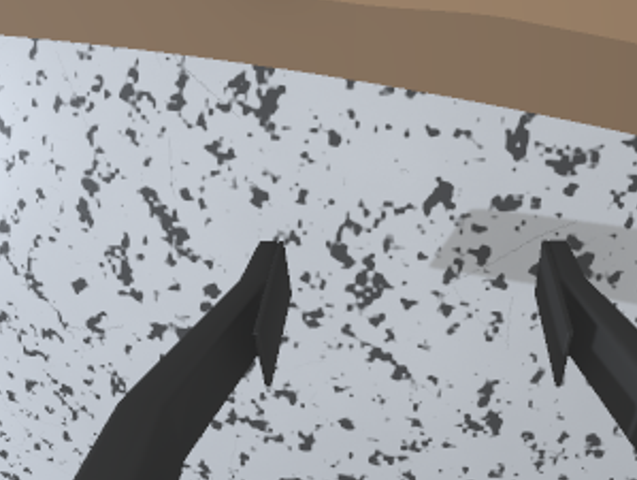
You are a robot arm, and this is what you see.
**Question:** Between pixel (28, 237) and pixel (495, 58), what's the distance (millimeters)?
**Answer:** 175 mm

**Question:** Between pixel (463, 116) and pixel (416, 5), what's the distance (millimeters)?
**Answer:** 35 mm

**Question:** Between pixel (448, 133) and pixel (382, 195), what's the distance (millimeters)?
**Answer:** 27 mm

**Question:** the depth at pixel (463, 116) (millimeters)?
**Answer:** 175 mm

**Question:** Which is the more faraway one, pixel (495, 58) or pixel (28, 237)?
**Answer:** pixel (28, 237)

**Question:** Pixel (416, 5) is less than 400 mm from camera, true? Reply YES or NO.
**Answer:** YES

